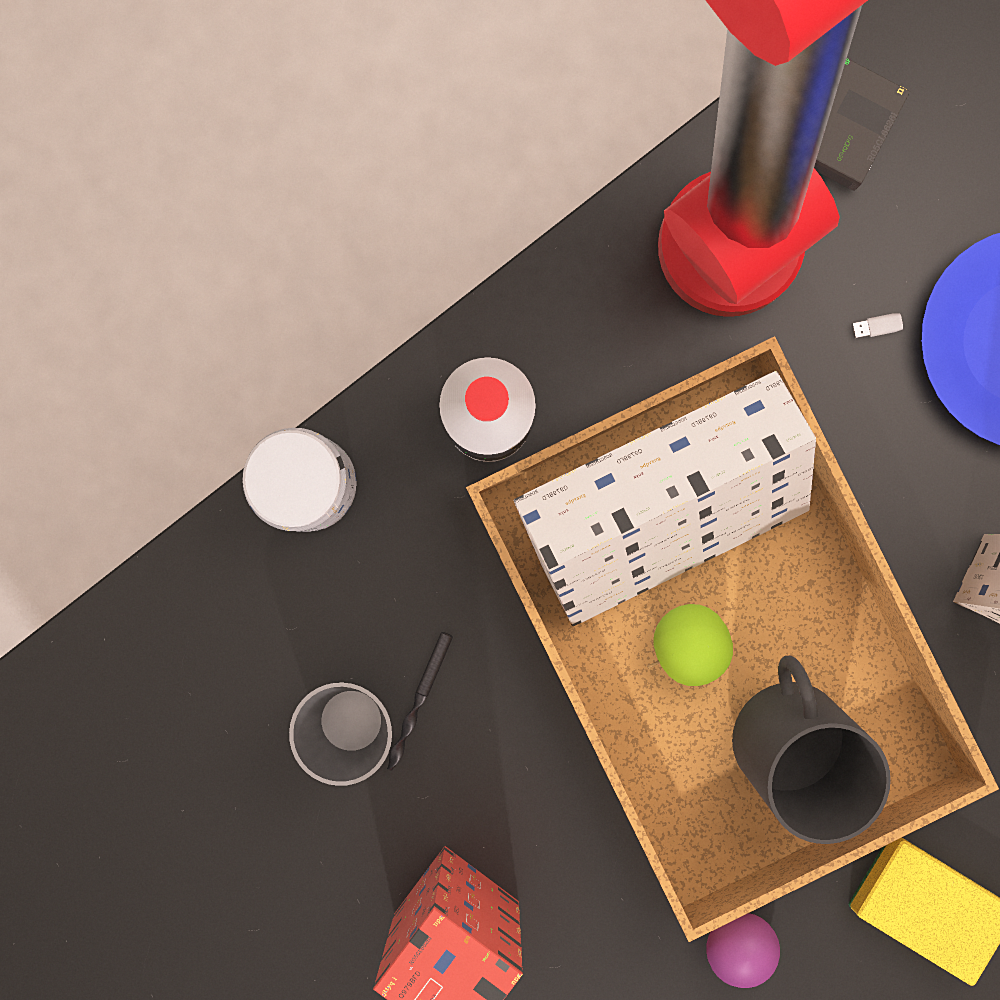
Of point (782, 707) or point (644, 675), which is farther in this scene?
point (644, 675)

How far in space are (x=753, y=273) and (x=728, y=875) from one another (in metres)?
0.478

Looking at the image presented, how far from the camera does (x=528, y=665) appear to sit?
1.287 m

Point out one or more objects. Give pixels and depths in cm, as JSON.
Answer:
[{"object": "USB stick", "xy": [878, 325], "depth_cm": 128.5}, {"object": "cup", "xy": [340, 734], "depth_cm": 128.1}]

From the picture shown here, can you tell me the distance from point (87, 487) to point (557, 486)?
1253 mm

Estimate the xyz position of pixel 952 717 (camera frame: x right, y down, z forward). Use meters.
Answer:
(0.341, 0.164, 1.213)

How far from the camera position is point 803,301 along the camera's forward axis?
1.293 metres

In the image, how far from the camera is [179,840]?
4.211ft

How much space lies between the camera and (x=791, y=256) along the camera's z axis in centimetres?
116.4

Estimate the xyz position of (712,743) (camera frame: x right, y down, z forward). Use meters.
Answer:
(0.169, 0.194, 1.282)

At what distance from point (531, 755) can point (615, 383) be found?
0.305 metres

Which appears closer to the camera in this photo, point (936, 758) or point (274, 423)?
point (936, 758)

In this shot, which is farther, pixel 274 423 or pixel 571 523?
pixel 274 423

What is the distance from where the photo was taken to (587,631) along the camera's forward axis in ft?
4.213

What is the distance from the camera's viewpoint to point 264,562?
4.227 ft

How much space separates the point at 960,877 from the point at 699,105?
130.7cm

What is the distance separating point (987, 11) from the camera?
4.260ft

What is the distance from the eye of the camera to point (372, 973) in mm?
1281
